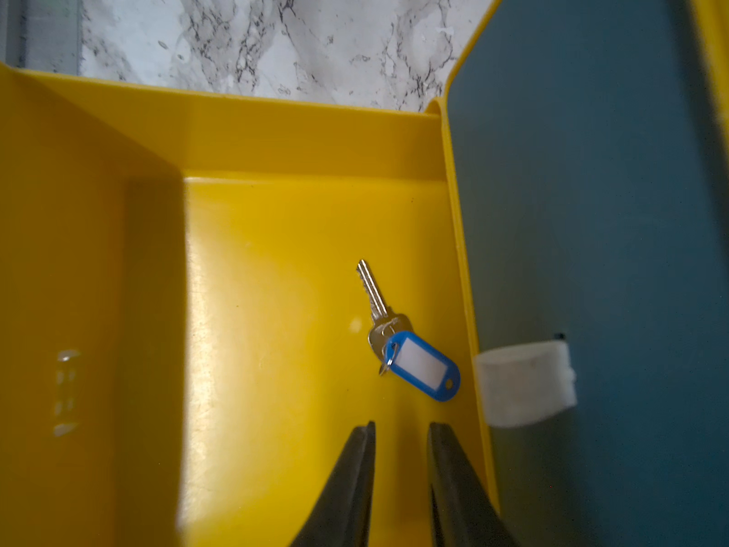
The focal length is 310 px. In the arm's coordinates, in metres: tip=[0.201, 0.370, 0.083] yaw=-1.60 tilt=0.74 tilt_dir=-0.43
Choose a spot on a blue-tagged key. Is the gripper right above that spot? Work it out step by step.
Blue-tagged key: pixel (407, 356)
Going straight down, the gripper lands at: (350, 403)
Error right in the picture ≈ 0.029 m
Error up in the picture ≈ 0.023 m
Picture right, in the arm's axes = (cos(yaw), sin(yaw)) = (cos(-1.60), sin(-1.60)) = (-0.029, -1.000)
Picture up, in the arm's axes = (-sin(yaw), cos(yaw)) = (1.000, -0.029)
Move = error right * picture right + error up * picture up = 0.029 * (-0.029, -1.000) + 0.023 * (1.000, -0.029) = (0.022, -0.030) m
Target = tip + move = (0.201, 0.370) + (0.022, -0.030) = (0.223, 0.340) m
Distance to move = sqrt(0.022^2 + (-0.030)^2) = 0.037 m
Lined up (within 0.02 m)? 0.037 >= 0.02, so no
